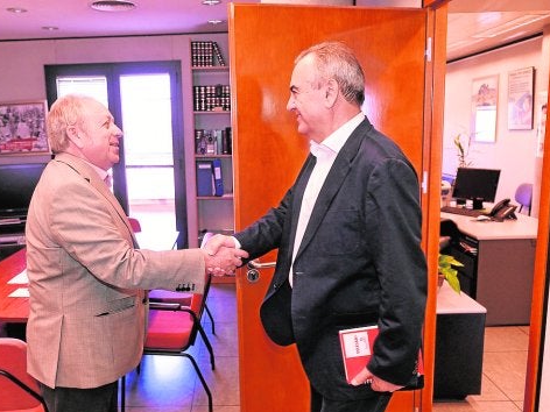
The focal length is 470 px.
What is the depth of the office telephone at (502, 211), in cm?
439.8
